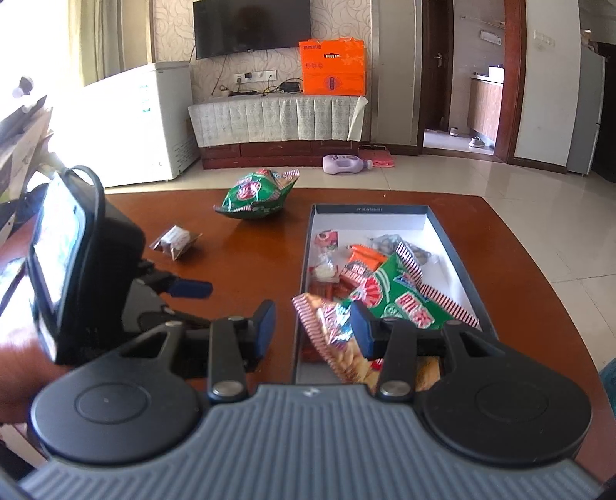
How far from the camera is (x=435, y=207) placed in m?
0.47

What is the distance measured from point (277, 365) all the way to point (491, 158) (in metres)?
2.78

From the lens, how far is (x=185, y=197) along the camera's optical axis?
538 mm

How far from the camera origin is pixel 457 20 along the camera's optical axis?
2.33 meters

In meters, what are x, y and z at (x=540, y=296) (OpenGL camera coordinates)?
(0.287, -0.075, -0.272)

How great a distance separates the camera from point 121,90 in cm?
141.4

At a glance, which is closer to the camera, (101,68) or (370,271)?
(370,271)

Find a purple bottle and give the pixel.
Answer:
[347,164]

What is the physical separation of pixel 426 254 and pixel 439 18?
357.1 cm

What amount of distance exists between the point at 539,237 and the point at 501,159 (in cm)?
142.1

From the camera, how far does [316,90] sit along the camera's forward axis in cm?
167.2

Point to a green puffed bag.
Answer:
(254, 196)

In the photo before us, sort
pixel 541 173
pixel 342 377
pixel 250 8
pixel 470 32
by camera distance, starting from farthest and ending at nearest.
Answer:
pixel 470 32, pixel 541 173, pixel 250 8, pixel 342 377

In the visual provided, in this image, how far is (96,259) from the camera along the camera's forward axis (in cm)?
9.3

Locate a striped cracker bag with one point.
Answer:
(331, 327)

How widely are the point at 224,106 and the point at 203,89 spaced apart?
1.819 feet

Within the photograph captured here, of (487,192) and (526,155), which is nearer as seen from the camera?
(487,192)

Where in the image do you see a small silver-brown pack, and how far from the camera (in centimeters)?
[175, 240], 36.0 centimeters

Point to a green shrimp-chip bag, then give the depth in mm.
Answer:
(400, 296), 211 mm

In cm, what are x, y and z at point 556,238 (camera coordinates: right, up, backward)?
(133.3, -0.8, -114.6)

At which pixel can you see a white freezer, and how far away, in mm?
[135, 123], 1565 mm

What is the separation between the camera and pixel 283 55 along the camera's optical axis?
73.32 inches

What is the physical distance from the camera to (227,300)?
303 millimetres
